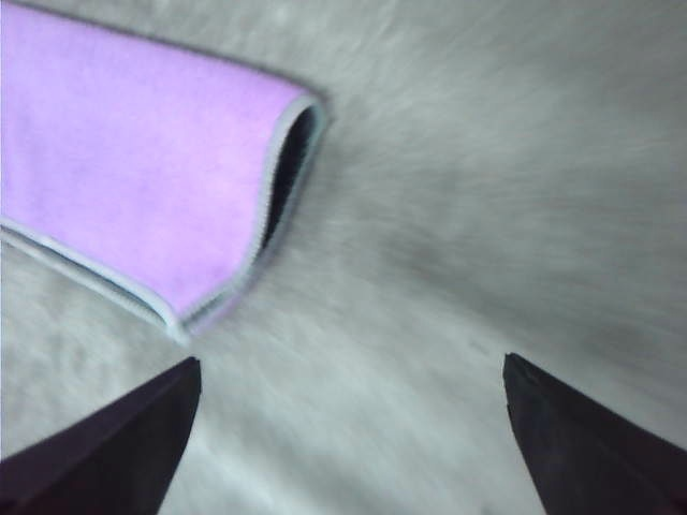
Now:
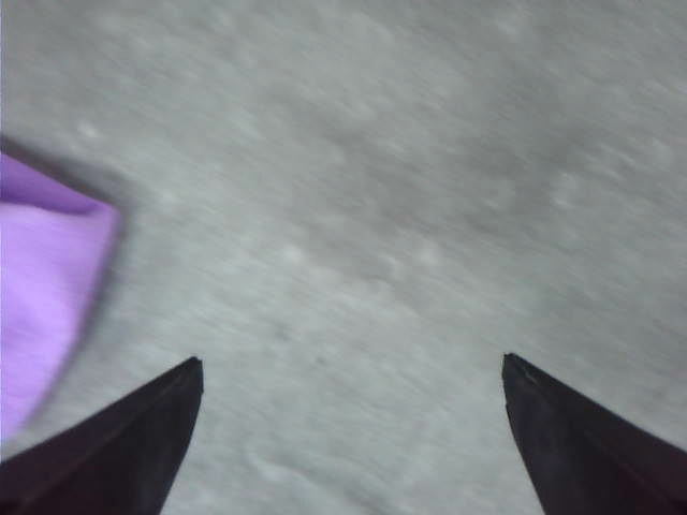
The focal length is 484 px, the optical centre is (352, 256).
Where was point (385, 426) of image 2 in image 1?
[412, 172]
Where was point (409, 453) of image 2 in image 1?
[445, 196]
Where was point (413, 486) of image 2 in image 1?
[456, 234]
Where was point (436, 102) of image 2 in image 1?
out of view
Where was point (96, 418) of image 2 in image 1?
on the gripper
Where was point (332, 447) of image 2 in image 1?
[356, 212]
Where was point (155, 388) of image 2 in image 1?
on the gripper
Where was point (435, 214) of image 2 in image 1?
out of view
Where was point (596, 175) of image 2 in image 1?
out of view
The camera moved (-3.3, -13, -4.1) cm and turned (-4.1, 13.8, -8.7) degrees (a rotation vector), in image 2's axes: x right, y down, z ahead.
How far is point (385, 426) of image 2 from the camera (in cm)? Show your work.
Match in image 1: (412, 172)
Lens distortion: small
Corrected for the turn = (412, 172) rotated by (4.1, -13.8, 8.7) degrees = (310, 137)
Shift in y = 137 − 426 = -289 px
Pixels from centre = 137 − 256 = -119 px
Depth = (focal length × move down − pixels from centre × move ahead) ÷ shift = (484 × (-13) − (-119) × (-4.1)) ÷ (-289) = (-6292 − 487.9) ÷ (-289) = -6779.9 ÷ (-289) = 23.5 cm
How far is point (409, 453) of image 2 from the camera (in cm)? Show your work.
Match in image 1: (445, 196)
Lens distortion: small
Corrected for the turn = (445, 196) rotated by (4.1, -13.8, 8.7) degrees = (339, 168)
Shift in y = 168 − 453 = -285 px
Pixels from centre = 168 − 256 = -88 px
Depth = (focal length × move down − pixels from centre × move ahead) ÷ shift = (484 × (-13) − (-88) × (-4.1)) ÷ (-285) = (-6292 − 360.8) ÷ (-285) = -6652.8 ÷ (-285) = 23.3 cm
